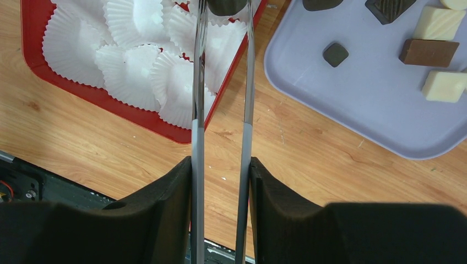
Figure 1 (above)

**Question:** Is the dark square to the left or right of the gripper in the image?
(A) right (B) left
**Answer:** A

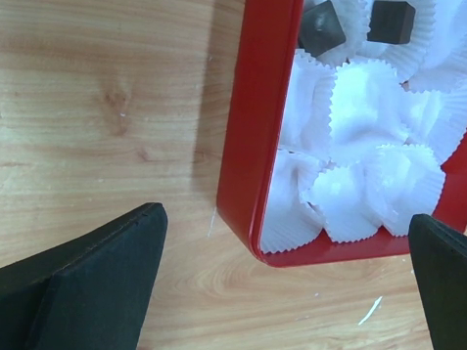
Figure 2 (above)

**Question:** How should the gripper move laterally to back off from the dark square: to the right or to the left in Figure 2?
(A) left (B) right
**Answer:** A

